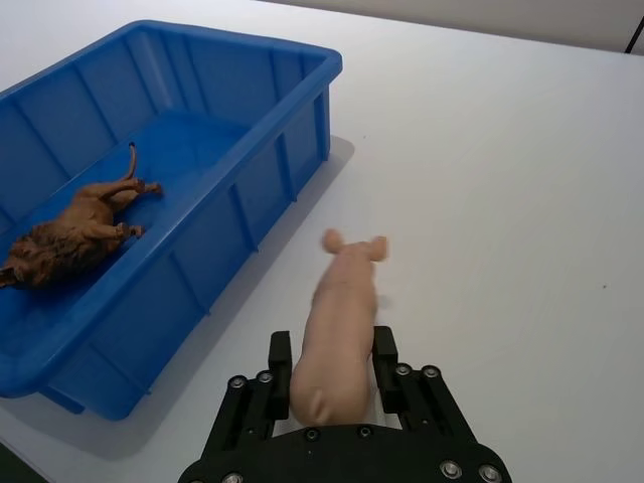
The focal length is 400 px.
Input: Quick check: how far is point (271, 217) from the reddish-brown doll at pixel (70, 236) (inches)? No need to be exact. Use a full sentence.
Output: The actual distance between point (271, 217) and the reddish-brown doll at pixel (70, 236) is close to 4 inches.
Input: Quick check: how far is point (85, 124) from the pink pig doll at pixel (342, 322) (inches)? No need to be exact. Use a full sentence.
Output: The actual distance between point (85, 124) and the pink pig doll at pixel (342, 322) is close to 10 inches.
Input: Quick check: how far is the blue box at pixel (243, 45) from point (338, 453) (inches)? No need to be exact. Use a full sentence.
Output: The actual distance between the blue box at pixel (243, 45) and point (338, 453) is close to 10 inches.
Input: Quick check: how far is point (218, 69) from point (150, 99) (inches)? No need to be exact. Use a full sentence.
Output: The actual distance between point (218, 69) and point (150, 99) is close to 3 inches.
Input: Quick check: how far is point (484, 438) from point (356, 436) (inches)? No need to be exact. Use a full sentence.
Output: The actual distance between point (484, 438) and point (356, 436) is close to 4 inches.
Input: Given the reddish-brown doll at pixel (70, 236) and the pink pig doll at pixel (342, 322), return the one closer to the camera. Use a full sentence.
Output: Of the reddish-brown doll at pixel (70, 236) and the pink pig doll at pixel (342, 322), the shallower in depth is the pink pig doll.
Input: How far does the camera sit from point (271, 217) (inches)? No need to be exact. Tell me briefly.
Output: In camera coordinates, point (271, 217) has a depth of 10 inches.
